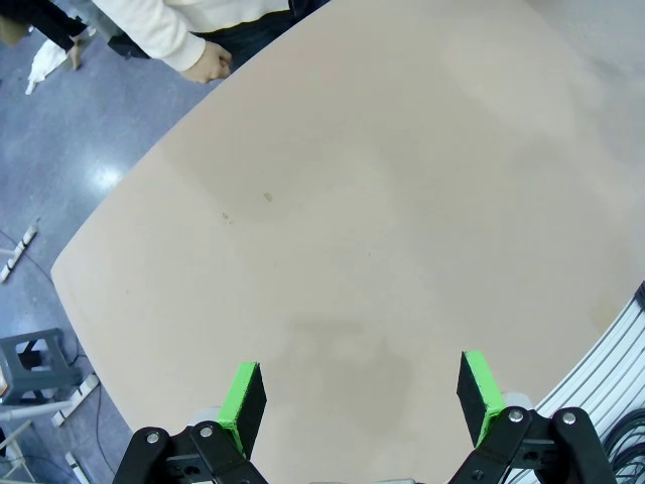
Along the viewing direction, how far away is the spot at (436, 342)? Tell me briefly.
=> Estimated at 36.9 centimetres.
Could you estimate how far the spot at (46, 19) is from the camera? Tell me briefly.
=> 126.8 centimetres or so.
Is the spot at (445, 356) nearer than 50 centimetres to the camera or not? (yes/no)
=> yes
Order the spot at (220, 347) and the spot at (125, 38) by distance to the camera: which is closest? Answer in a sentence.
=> The spot at (220, 347) sits closer.
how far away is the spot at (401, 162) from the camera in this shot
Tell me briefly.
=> 40.2 centimetres.
